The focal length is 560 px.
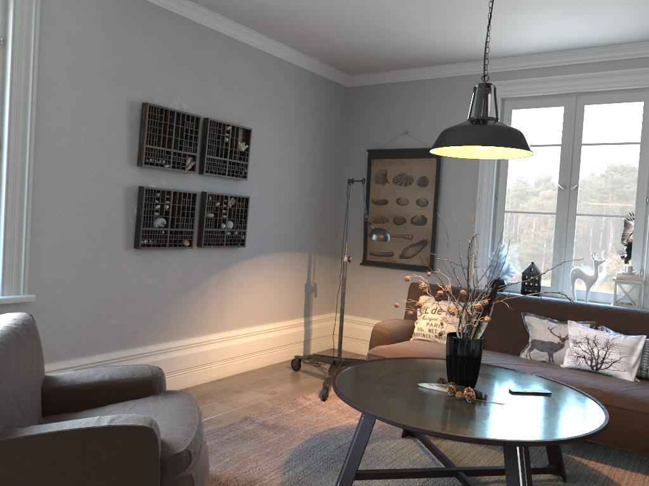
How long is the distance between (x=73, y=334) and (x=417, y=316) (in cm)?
246

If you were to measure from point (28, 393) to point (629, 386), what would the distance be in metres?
3.10

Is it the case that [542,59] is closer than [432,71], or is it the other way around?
[542,59]

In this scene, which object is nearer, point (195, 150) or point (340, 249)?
point (195, 150)

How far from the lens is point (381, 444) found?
322cm

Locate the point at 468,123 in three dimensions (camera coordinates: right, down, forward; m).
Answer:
(0.67, -0.54, 2.63)

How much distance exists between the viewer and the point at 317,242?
544 centimetres

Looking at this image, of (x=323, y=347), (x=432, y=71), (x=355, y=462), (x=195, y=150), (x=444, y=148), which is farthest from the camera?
(x=323, y=347)

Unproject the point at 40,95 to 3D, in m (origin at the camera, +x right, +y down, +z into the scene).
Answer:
(-1.59, -0.81, 3.14)

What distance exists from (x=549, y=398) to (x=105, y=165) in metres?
2.86

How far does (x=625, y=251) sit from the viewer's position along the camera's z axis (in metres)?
4.28

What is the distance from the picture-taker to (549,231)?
460 centimetres

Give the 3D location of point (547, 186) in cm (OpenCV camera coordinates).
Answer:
(183, -44, 461)

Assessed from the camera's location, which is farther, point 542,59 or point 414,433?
point 542,59

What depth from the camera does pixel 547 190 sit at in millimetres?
4613

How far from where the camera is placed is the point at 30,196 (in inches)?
122

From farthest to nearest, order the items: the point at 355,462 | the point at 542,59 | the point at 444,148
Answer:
the point at 542,59 > the point at 444,148 > the point at 355,462

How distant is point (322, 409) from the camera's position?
376 cm

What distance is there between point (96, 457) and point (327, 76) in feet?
13.9

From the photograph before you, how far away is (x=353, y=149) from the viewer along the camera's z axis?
5.63m

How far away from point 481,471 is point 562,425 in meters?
0.62

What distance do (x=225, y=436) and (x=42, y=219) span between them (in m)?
1.61

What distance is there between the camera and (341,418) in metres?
3.63
